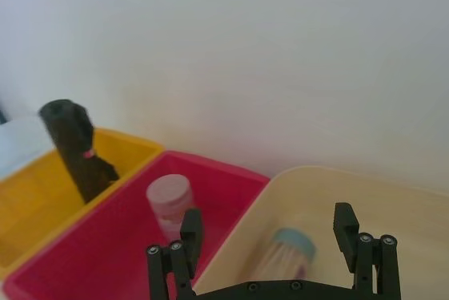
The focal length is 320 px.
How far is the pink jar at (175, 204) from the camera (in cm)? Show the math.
Actual size ≈ 4.5 cm
Edge pixels: (155, 214), (192, 197)
Apparent size = sqrt((192 - 155)^2 + (214 - 197)^2) = 41 px
Distance from the camera = focal length * actual size / apparent size = 320 * 4.5 / 41 = 35.1 cm
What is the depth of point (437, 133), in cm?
33.1
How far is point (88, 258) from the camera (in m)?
0.36
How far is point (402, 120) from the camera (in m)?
0.34
